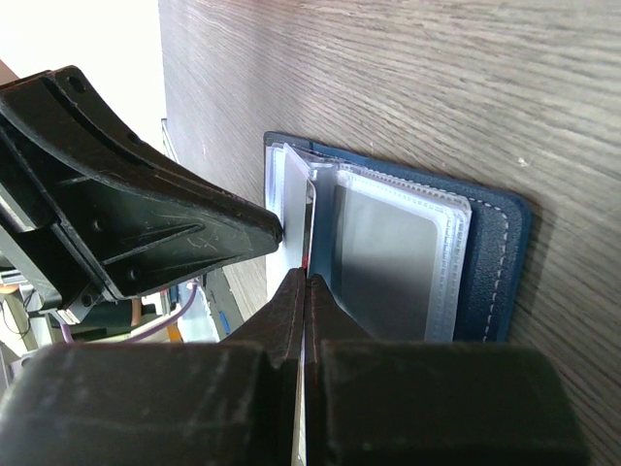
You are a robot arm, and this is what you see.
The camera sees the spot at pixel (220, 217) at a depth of 0.168 m.
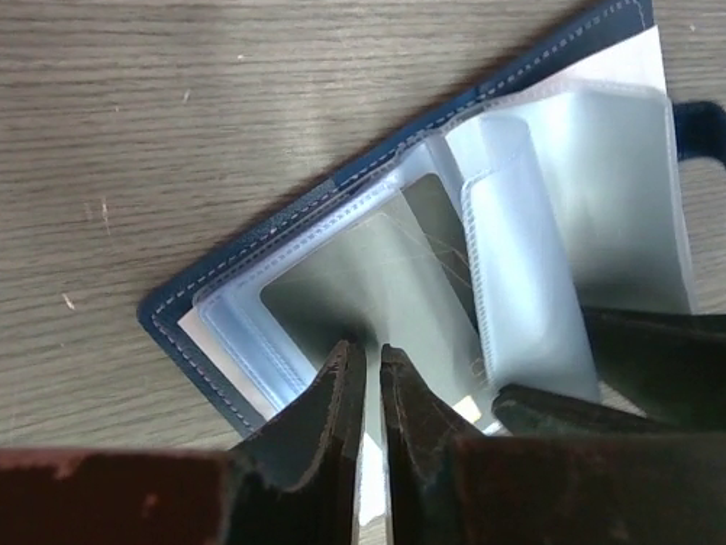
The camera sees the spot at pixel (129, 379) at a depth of 0.141 m.
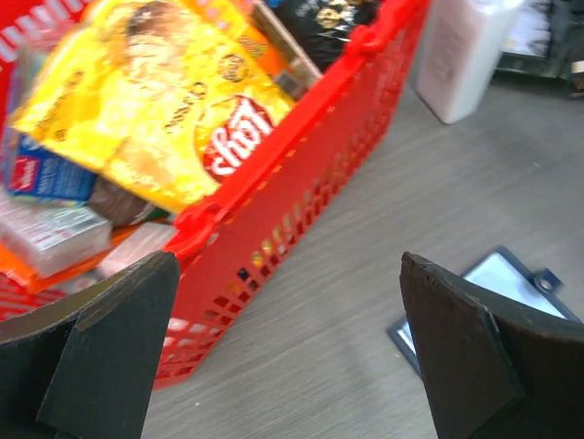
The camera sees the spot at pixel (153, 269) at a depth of 0.127 m.
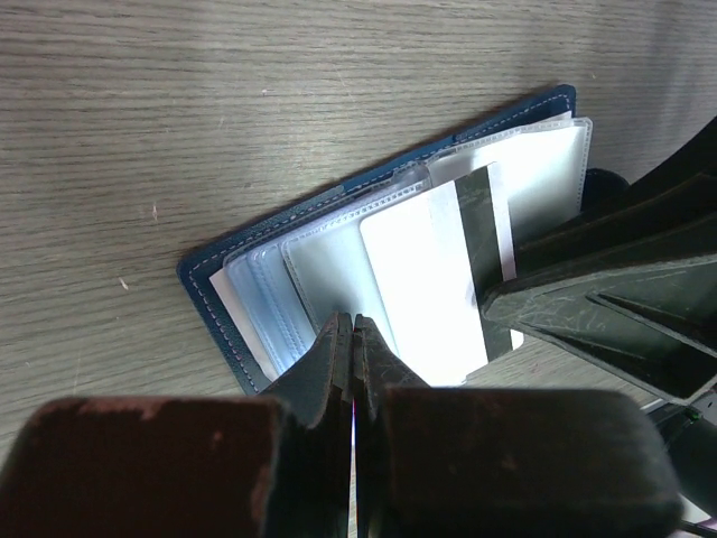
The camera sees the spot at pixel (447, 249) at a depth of 0.155 m.
